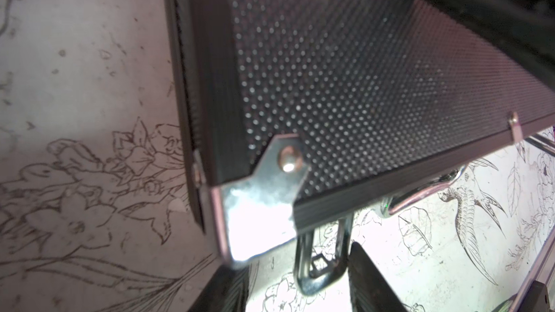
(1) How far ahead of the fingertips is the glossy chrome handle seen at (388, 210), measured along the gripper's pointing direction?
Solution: 0.050 m
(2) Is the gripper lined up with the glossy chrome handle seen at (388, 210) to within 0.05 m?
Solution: nope
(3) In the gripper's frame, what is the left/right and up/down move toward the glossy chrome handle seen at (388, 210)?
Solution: right by 0.061 m, down by 0.029 m
